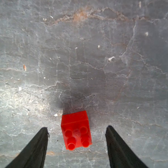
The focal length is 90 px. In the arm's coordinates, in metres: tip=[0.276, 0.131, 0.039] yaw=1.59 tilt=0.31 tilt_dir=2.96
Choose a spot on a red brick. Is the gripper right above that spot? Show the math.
Red brick: pixel (75, 123)
Where the gripper would land: (76, 132)
Error right in the picture ~ -0.001 m
Error up in the picture ~ 0.007 m
Picture right, in the arm's axes = (cos(yaw), sin(yaw)) = (cos(1.59), sin(1.59)) = (-0.019, 1.000)
Picture up, in the arm's axes = (-sin(yaw), cos(yaw)) = (-1.000, -0.019)
Move = error right * picture right + error up * picture up = -0.001 * (-0.019, 1.000) + 0.007 * (-1.000, -0.019) = (-0.007, -0.001) m
Goal = tip + move = (0.276, 0.131) + (-0.007, -0.001) = (0.269, 0.130) m
Length of the move = sqrt((-0.007)**2 + (-0.001)**2) = 0.007 m
Lined up (within 0.02 m)? 0.007 < 0.02, so yes
